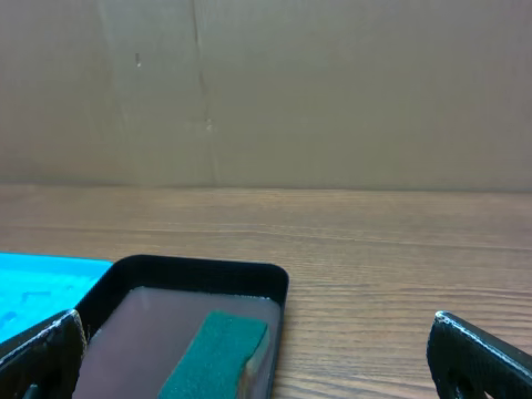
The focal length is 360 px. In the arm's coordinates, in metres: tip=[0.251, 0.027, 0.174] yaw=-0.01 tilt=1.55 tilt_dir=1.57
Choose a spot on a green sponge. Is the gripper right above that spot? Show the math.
Green sponge: pixel (218, 365)
Going straight down, the gripper lands: below the image
Gap right in the image: about -0.035 m
Gap up in the image: about 0.117 m
Image right, in the arm's axes = (cos(yaw), sin(yaw)) = (cos(-0.01), sin(-0.01)) = (1.000, -0.010)
Image up, in the arm's axes = (-sin(yaw), cos(yaw)) = (0.010, 1.000)
Move = gap right * image right + gap up * image up = -0.035 * (1.000, -0.010) + 0.117 * (0.010, 1.000) = (-0.034, 0.117) m
Goal = tip + move = (0.251, 0.027) + (-0.034, 0.117) = (0.217, 0.144) m
Distance to move = sqrt((-0.034)^2 + 0.117^2) = 0.122 m
Lined up (within 0.02 m)? 0.122 >= 0.02, so no
